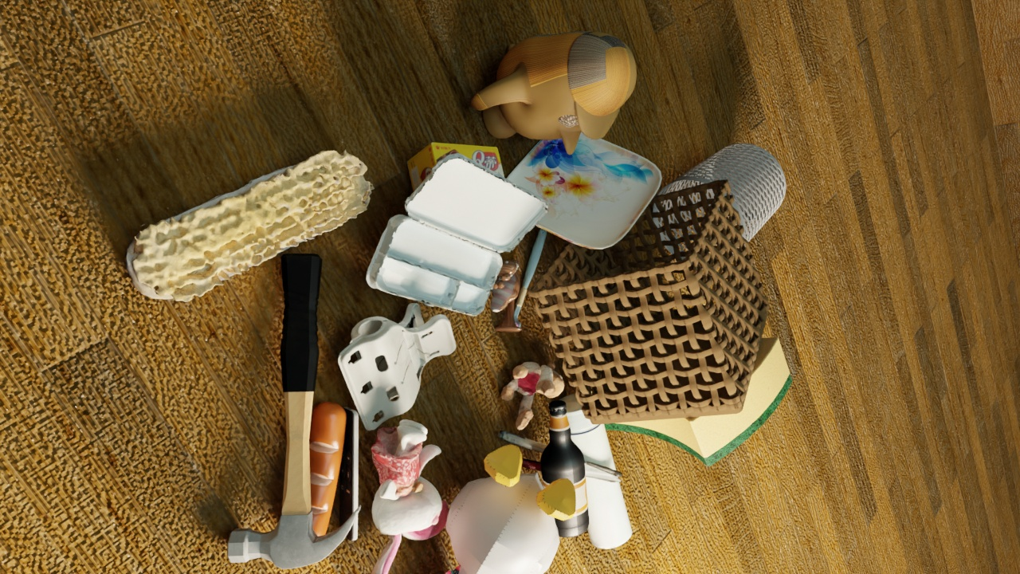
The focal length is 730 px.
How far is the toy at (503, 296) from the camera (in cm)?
99.0
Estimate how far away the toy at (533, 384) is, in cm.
101.5
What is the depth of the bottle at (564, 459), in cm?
98.1
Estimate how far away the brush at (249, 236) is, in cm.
76.3
